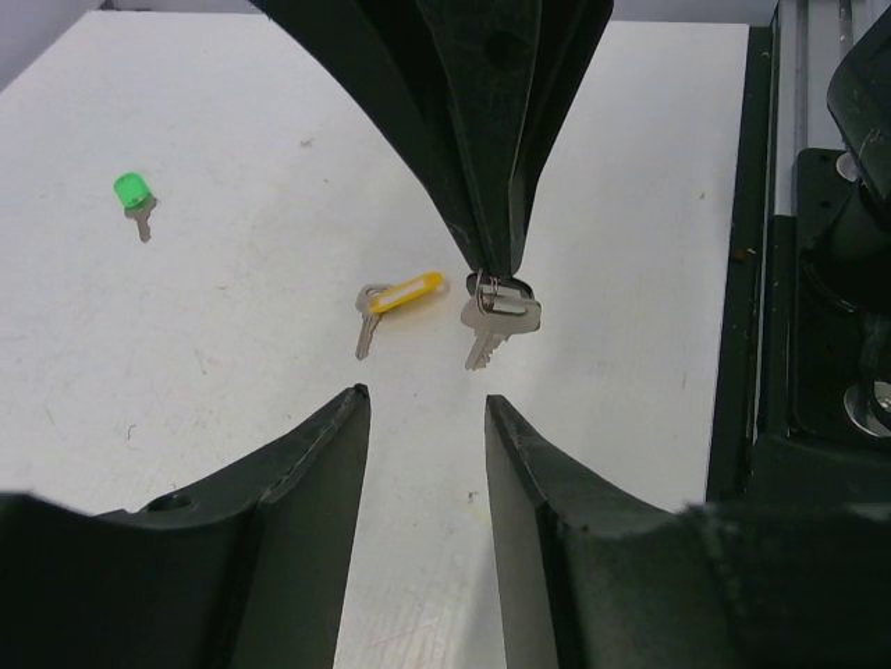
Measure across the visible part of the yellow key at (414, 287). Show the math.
Real size ≈ 4.9 cm
Edge pixels: (369, 309), (442, 275)
Apparent size = sqrt((442 - 369)^2 + (309 - 275)^2) = 81 px
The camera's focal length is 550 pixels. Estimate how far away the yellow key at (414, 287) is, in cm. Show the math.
Depth = focal length * real size / apparent size = 550 * 4.9 / 81 = 33.3 cm
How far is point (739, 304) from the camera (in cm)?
30.9
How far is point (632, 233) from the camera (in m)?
0.344
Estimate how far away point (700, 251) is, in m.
0.329
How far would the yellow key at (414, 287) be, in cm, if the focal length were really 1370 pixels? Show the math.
Depth = focal length * real size / apparent size = 1370 * 4.9 / 81 = 82.9 cm
